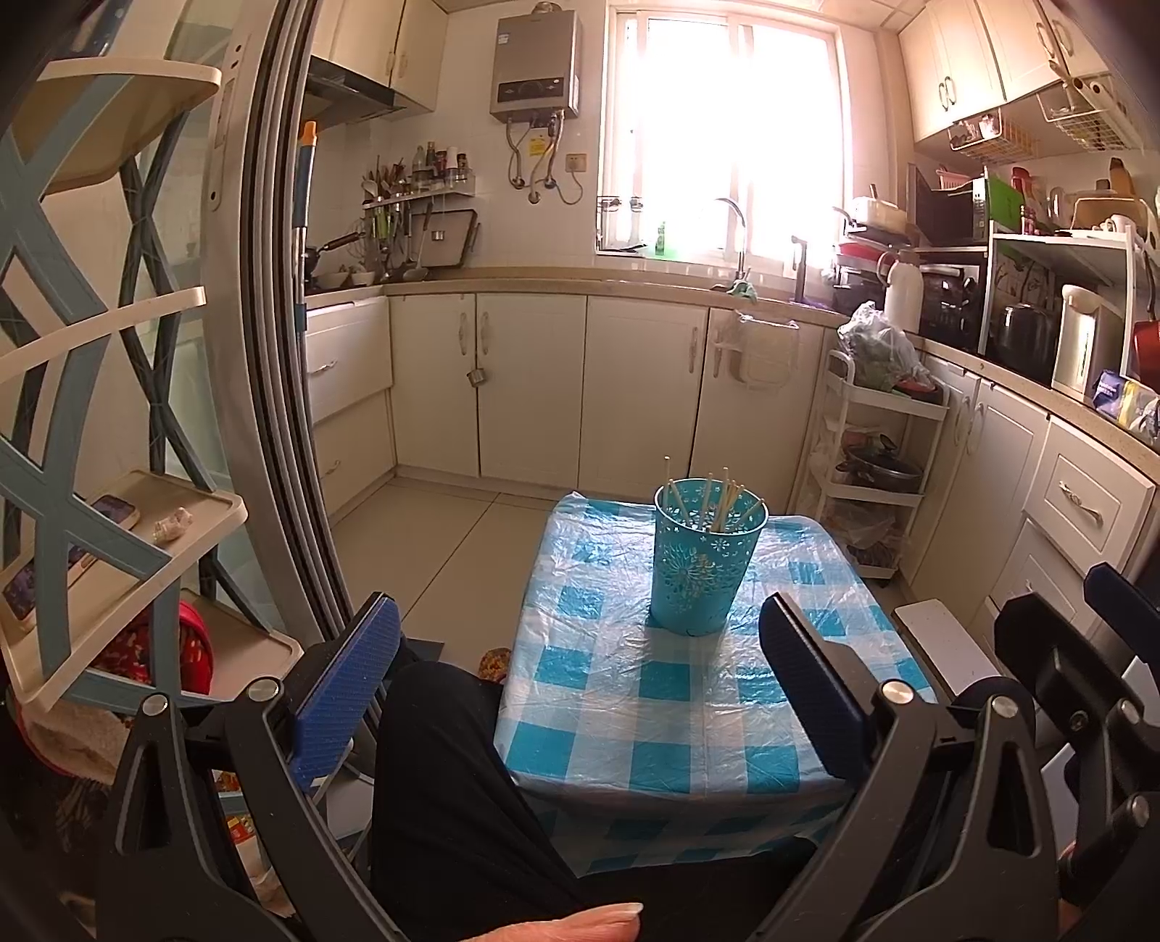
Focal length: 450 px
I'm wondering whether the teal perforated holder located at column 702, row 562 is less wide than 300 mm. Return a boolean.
true
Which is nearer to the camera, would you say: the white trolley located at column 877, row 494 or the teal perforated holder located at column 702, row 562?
Of the white trolley located at column 877, row 494 and the teal perforated holder located at column 702, row 562, the camera is closer to the teal perforated holder.
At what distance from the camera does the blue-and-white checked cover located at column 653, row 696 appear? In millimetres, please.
The camera sees the blue-and-white checked cover located at column 653, row 696 at a depth of 419 mm.
